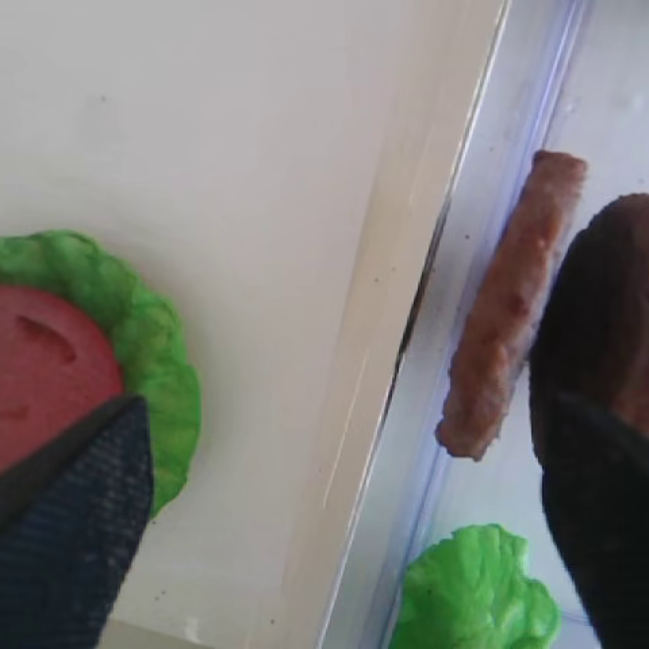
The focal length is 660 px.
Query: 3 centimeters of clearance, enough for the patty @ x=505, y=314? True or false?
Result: true
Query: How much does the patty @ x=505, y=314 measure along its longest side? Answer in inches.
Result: 3.4 inches
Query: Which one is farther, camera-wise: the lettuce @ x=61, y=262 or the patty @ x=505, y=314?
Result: the lettuce
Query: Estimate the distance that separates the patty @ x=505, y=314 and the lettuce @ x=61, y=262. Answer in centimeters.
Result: 15.5 centimeters
